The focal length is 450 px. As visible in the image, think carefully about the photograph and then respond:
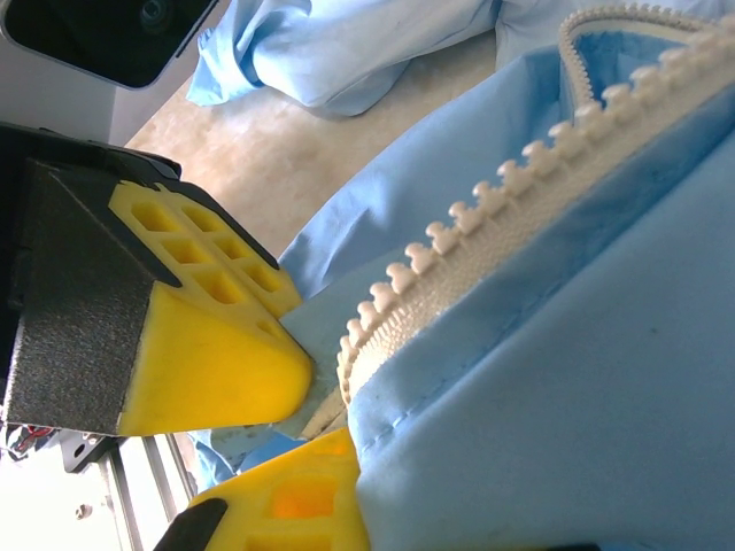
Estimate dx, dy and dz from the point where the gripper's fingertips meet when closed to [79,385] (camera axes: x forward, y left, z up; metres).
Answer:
(0.000, 0.061, 0.013)

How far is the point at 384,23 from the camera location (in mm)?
311

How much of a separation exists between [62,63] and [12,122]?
1.9 centimetres

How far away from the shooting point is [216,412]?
0.097 metres

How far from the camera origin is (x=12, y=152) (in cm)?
9.8

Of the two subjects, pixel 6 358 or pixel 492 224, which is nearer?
pixel 492 224

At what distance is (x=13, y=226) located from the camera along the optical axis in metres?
0.099

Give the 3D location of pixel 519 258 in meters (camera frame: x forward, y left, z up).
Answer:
(0.062, -0.021, 0.003)

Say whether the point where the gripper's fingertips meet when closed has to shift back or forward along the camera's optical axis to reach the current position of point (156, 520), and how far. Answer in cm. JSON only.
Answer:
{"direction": "forward", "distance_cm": 17.3}

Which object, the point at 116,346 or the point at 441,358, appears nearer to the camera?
the point at 441,358

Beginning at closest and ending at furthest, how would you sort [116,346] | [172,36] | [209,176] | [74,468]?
[116,346] < [172,36] < [74,468] < [209,176]

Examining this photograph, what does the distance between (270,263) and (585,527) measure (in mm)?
100

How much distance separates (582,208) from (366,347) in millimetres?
36

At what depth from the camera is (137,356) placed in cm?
8.9

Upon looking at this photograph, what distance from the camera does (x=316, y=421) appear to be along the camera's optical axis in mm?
106

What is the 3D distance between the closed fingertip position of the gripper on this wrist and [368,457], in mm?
32

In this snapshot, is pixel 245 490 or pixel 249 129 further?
pixel 249 129

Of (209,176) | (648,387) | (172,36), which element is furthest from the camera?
(209,176)

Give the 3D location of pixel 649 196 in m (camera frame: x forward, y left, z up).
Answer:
(0.061, -0.038, 0.011)

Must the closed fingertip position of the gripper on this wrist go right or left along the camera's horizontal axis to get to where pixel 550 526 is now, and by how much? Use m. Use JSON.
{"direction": "right", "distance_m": 0.023}

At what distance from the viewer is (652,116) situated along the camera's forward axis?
0.203ft

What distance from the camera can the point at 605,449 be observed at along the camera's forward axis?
53 mm

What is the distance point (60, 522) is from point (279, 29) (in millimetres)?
405

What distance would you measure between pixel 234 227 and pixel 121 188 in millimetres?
34

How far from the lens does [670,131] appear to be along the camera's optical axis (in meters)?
0.061

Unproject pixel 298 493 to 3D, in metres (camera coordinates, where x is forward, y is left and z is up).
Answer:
(0.071, 0.011, -0.033)

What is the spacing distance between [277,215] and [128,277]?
251 mm
